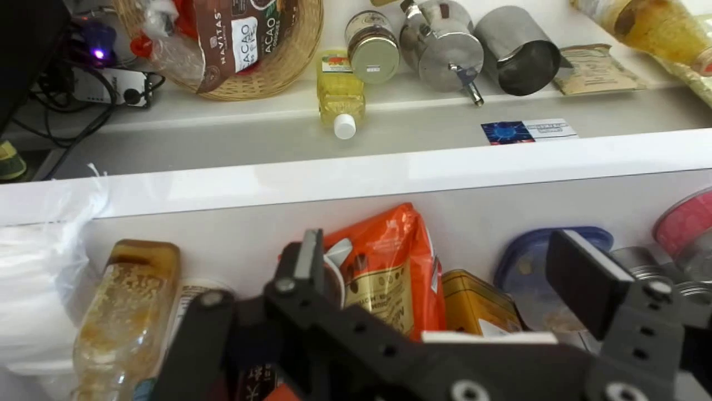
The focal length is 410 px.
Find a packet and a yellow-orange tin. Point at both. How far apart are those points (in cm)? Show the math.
Packet: pixel (384, 251), depth ≈ 23.5 cm
Yellow-orange tin: pixel (479, 303), depth ≈ 29.5 cm
Gap across the image ≈ 8.5 cm
Depth gap = 29.5 - 23.5 = 6.0 cm
Total distance = sqrt(gap across the image^2 + depth gap^2) = sqrt(8.5^2 + 6.0^2) = 10.4 cm
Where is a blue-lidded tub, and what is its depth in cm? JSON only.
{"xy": [523, 273], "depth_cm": 28.9}
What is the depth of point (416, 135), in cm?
62.4
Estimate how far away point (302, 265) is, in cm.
12.9
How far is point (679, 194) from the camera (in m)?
0.276
